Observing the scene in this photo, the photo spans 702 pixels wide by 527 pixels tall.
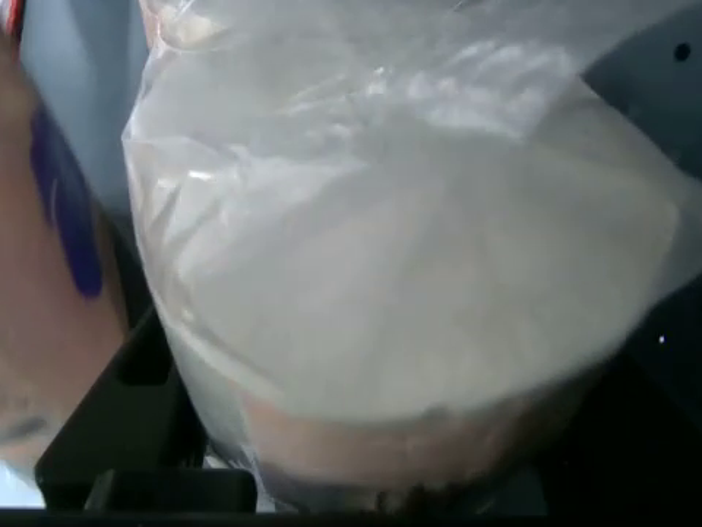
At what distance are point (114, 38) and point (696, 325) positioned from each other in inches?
16.98

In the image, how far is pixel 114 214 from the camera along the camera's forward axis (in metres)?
0.288

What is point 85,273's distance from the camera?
19.7 cm

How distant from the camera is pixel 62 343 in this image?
0.587 feet

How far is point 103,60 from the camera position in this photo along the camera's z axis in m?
0.365

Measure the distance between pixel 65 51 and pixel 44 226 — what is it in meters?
0.272

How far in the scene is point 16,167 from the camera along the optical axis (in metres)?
0.154

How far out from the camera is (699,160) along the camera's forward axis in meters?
0.177

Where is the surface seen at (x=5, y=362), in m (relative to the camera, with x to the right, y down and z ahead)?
(-0.117, 0.034, 0.154)

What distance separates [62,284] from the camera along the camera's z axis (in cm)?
17.7

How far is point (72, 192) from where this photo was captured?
20.0 centimetres

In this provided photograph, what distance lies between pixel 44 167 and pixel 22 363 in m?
0.073

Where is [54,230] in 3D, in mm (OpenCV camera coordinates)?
(-113, -13, 175)

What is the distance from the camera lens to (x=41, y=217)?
16.6 cm

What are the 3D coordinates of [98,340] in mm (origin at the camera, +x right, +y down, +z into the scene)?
(-111, 34, 204)
